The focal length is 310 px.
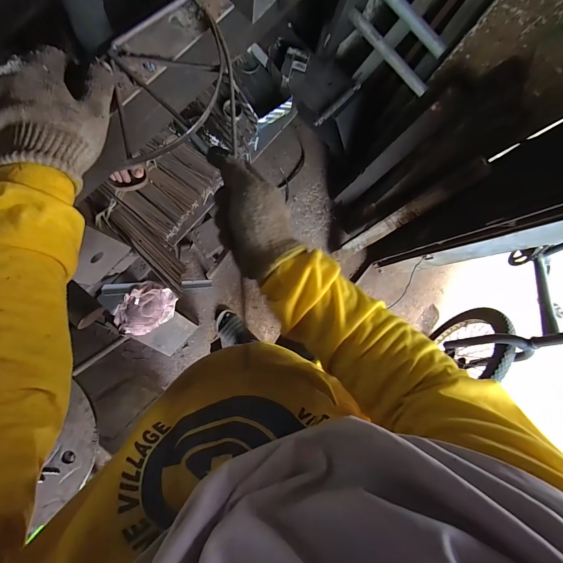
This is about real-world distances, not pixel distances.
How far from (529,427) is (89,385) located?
1038mm

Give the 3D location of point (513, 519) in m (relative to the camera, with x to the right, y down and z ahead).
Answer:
(0.106, 0.108, 0.138)

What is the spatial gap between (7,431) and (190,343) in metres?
1.088

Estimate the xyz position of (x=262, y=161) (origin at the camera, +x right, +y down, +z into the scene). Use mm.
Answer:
(-75, -486, 1261)

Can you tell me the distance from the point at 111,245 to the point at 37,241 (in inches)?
16.25

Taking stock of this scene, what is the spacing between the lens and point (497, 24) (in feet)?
2.296

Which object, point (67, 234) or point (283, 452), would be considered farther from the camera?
point (67, 234)

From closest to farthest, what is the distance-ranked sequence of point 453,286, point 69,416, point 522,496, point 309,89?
1. point 522,496
2. point 69,416
3. point 309,89
4. point 453,286

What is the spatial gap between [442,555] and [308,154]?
4.570ft

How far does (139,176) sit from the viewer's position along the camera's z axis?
826 mm

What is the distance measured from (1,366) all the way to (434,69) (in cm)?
113.7

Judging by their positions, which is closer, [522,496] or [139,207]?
[522,496]

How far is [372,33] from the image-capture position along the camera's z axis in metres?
0.728

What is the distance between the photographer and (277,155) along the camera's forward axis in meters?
1.314

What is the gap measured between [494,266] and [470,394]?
1.285 meters

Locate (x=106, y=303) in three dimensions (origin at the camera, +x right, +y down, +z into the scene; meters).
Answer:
(-0.553, 0.071, 0.970)

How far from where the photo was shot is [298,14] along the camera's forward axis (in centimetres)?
93.4

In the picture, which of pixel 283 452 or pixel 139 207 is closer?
pixel 283 452

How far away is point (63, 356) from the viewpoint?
10.38 inches

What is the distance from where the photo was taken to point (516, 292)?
118.7 cm

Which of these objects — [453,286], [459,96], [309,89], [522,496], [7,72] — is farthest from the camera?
[453,286]

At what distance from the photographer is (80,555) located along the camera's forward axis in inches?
6.23

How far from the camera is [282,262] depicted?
11.32 inches
